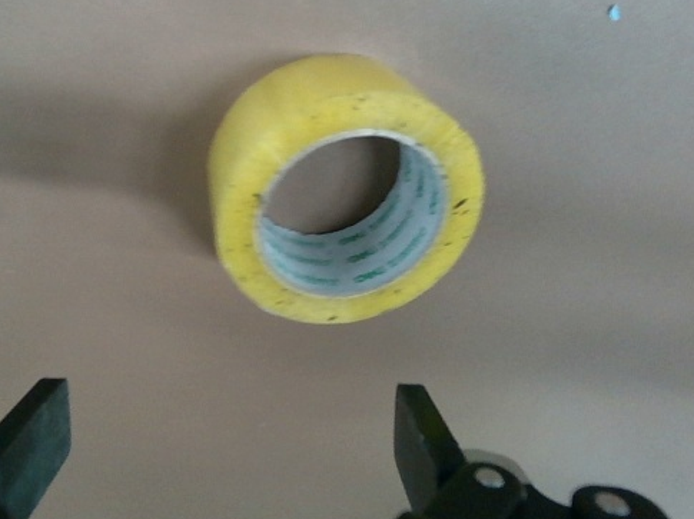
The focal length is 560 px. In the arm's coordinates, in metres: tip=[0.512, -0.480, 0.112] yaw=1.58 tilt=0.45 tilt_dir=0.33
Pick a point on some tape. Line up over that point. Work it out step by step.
Tape: pixel (357, 272)
Where the gripper would land: (207, 215)
Offset right in the image ≈ 0.066 m
Offset up in the image ≈ -0.021 m
Image right, in the arm's axes = (cos(yaw), sin(yaw)) = (cos(1.58), sin(1.58)) = (-0.009, 1.000)
Image up, in the arm's axes = (-sin(yaw), cos(yaw)) = (-1.000, -0.009)
Move = offset right × image right + offset up × image up = 0.066 × (-0.009, 1.000) + (-0.021) × (-1.000, -0.009) = (0.020, 0.066) m
New position = tip + move = (0.512, -0.480) + (0.020, 0.066) = (0.532, -0.414) m
Length of the move = √(0.020² + 0.066²) = 0.069 m
Already lined up (within 0.02 m)? 0.069 ≥ 0.02, so no
